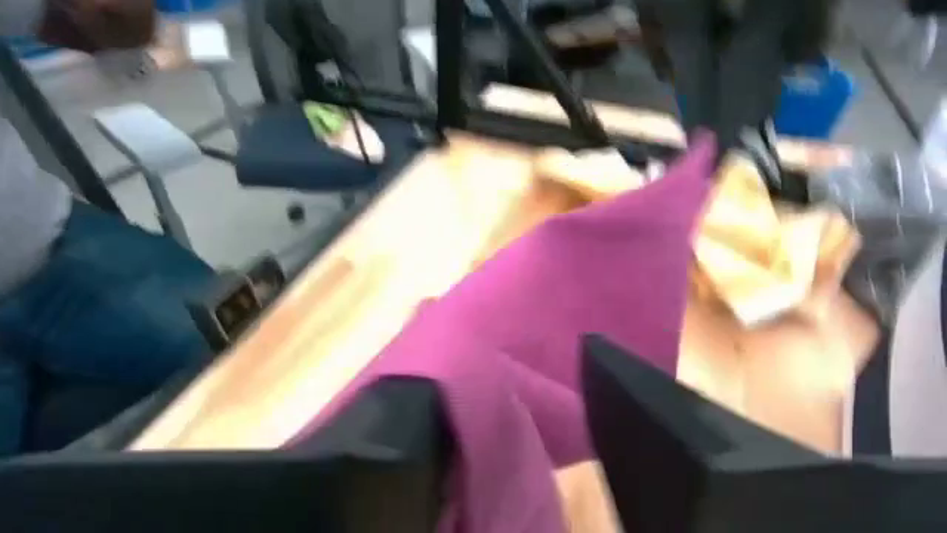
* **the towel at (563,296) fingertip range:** 4 cm
